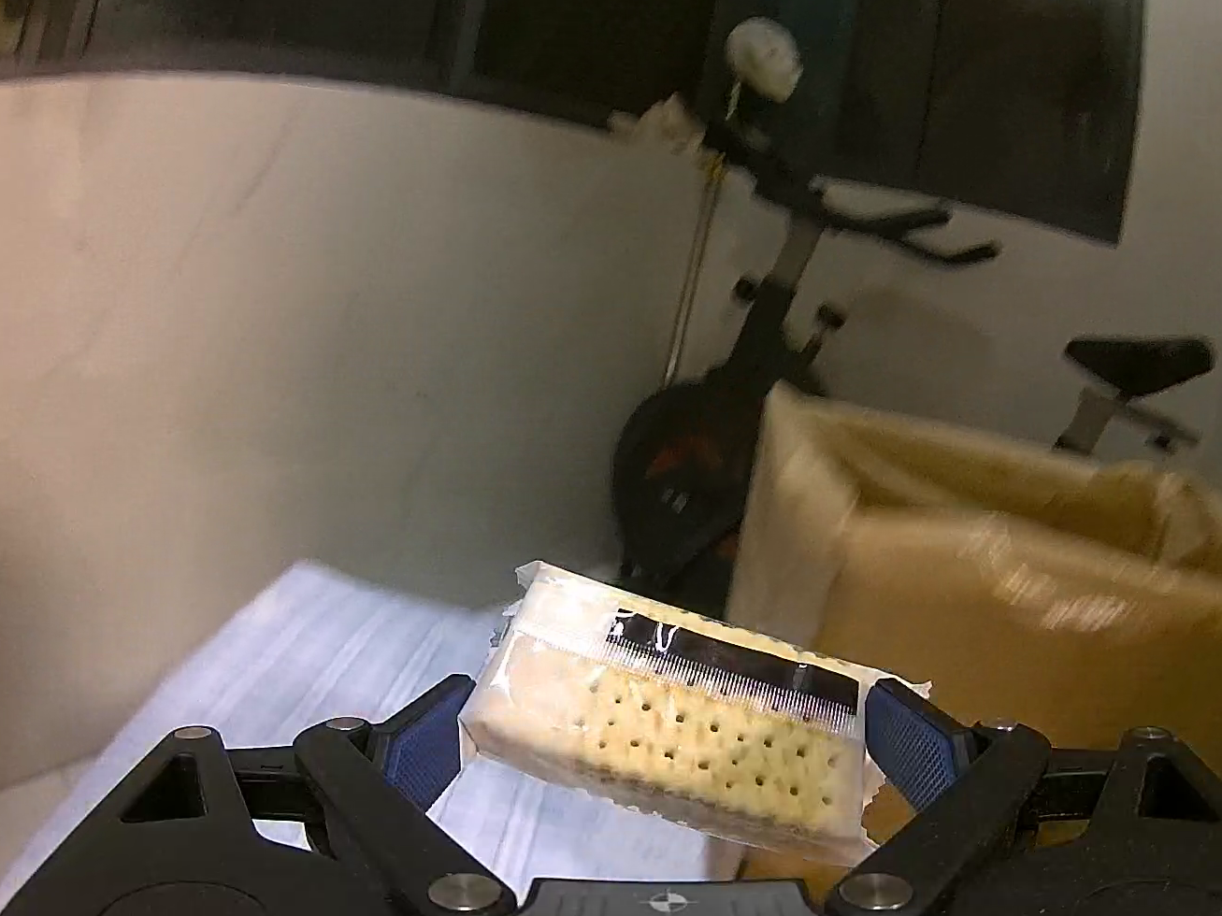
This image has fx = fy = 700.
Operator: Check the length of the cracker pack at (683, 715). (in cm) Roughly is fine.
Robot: Looks like 8 centimeters.
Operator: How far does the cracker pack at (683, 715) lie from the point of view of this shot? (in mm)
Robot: About 135 millimeters from the camera.
